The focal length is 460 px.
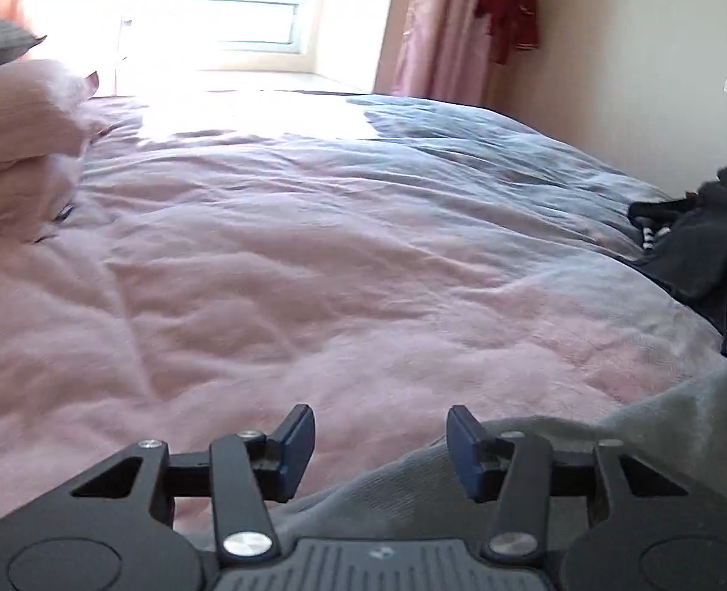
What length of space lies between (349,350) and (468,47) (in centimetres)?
208.4

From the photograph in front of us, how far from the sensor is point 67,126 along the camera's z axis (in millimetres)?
435

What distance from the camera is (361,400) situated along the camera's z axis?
0.297 metres

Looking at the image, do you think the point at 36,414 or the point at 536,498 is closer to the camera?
the point at 536,498

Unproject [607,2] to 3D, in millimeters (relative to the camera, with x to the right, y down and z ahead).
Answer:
(1125, -1393, 1587)

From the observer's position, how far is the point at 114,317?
1.134 ft

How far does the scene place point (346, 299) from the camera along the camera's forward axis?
1.343 ft

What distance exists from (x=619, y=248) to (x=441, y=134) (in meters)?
0.555

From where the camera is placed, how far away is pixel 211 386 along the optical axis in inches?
11.75

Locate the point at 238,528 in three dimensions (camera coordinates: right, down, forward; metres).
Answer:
(-0.020, 0.037, 0.065)

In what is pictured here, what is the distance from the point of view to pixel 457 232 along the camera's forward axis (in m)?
0.566

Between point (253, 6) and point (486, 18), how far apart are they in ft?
4.320

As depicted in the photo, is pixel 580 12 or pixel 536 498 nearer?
pixel 536 498

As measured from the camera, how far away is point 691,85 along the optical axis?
4.512 feet

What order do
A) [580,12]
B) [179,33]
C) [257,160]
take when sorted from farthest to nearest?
1. [179,33]
2. [580,12]
3. [257,160]

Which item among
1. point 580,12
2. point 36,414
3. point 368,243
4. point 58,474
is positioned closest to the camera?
point 58,474

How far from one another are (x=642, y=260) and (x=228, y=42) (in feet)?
8.170

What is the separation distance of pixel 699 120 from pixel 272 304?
1901 millimetres

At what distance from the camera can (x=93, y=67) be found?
1.266m

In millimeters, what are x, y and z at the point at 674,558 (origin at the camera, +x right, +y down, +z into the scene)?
(45, 39, 47)

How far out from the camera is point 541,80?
6.672ft

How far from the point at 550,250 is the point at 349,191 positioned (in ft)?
0.951

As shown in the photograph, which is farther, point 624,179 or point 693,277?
point 624,179
